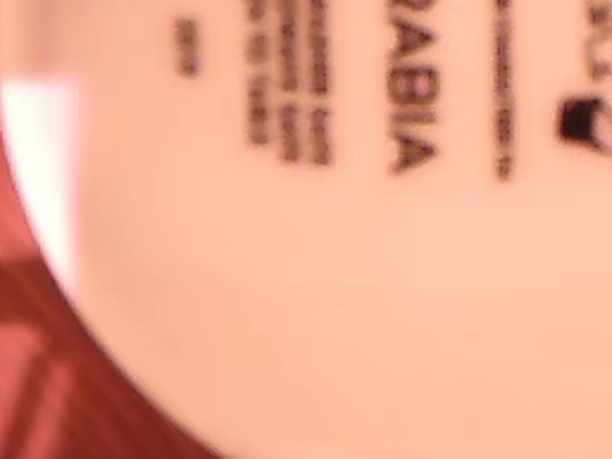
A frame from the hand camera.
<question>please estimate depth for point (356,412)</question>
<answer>76 millimeters</answer>
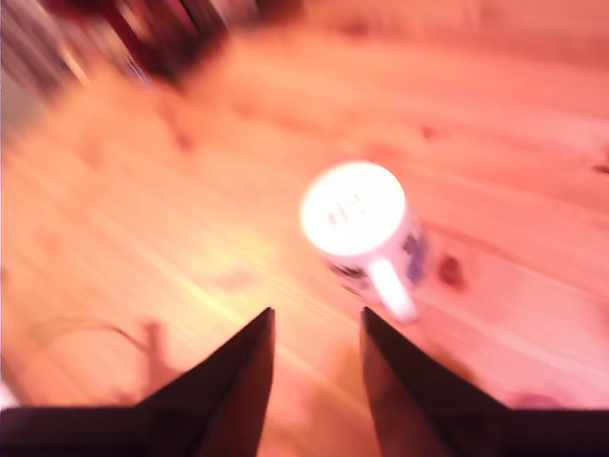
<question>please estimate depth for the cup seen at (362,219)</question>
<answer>289 millimeters</answer>
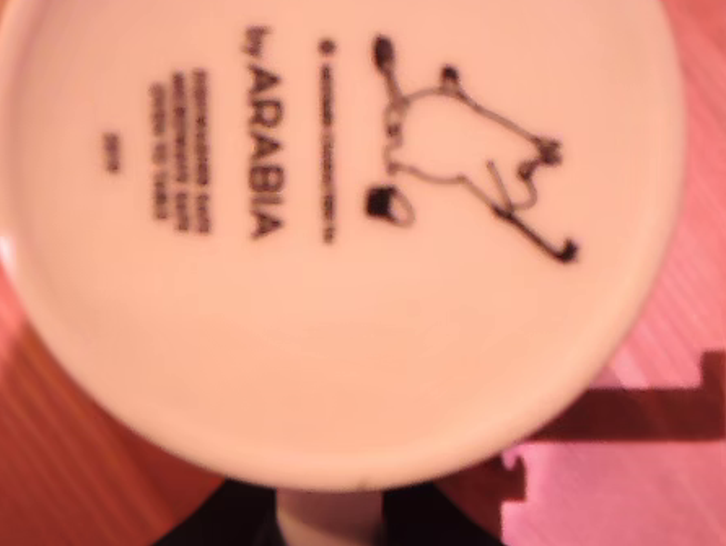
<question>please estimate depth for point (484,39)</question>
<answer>77 millimeters</answer>
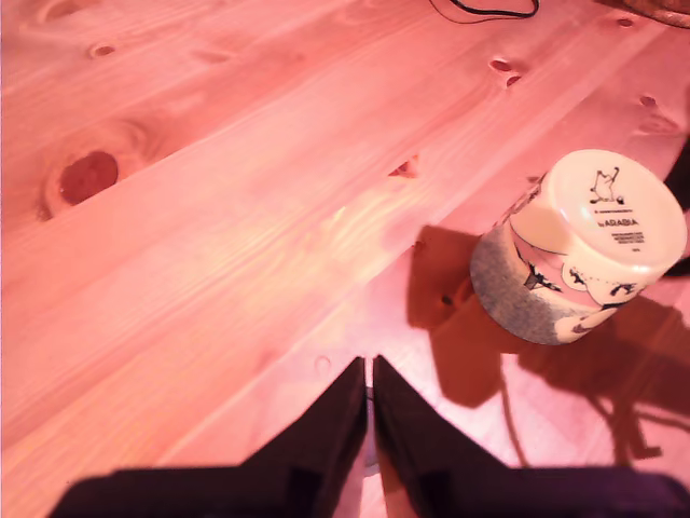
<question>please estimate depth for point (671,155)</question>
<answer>386 millimeters</answer>
